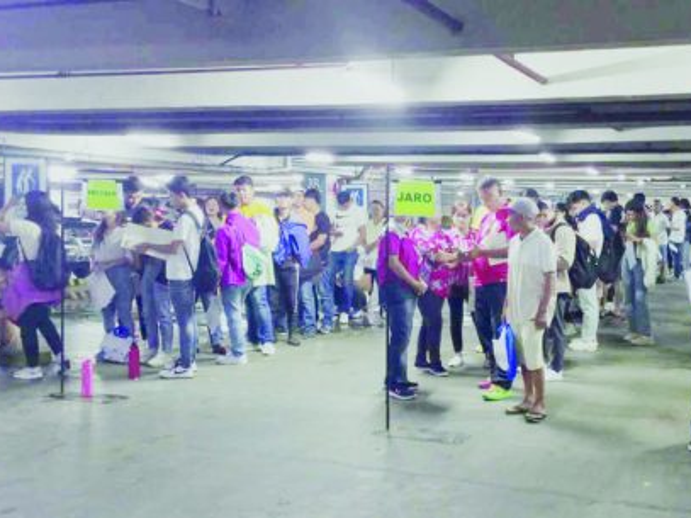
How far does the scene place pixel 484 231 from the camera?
22.4 feet

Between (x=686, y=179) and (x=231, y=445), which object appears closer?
(x=231, y=445)

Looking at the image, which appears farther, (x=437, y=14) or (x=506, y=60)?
(x=506, y=60)

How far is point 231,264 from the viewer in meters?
7.97

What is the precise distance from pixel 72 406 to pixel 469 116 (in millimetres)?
6284

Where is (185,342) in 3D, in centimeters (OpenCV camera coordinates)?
(-151, 80, 754)

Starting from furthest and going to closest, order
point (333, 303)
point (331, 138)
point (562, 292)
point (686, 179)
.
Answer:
point (686, 179)
point (331, 138)
point (333, 303)
point (562, 292)

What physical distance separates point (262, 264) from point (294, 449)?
11.7 ft

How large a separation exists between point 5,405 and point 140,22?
3303 mm

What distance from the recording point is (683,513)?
388 centimetres

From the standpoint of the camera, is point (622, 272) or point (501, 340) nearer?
point (501, 340)

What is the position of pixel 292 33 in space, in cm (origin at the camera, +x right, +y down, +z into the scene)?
(-40, -175, 601)

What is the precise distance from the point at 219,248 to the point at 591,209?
13.0 feet

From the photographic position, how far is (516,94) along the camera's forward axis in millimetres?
7883

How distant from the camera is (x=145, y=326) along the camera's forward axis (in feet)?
30.1

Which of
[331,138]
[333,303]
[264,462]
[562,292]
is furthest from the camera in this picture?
[331,138]

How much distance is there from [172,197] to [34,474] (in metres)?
3.38

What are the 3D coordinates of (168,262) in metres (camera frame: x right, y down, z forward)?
(-1.67, 0.03, 7.56)

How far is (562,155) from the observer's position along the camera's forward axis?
50.3 feet

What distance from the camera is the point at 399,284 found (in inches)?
252

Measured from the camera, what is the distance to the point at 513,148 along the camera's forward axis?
13.8m

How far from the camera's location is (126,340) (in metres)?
8.28

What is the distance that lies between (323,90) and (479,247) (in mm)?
3290
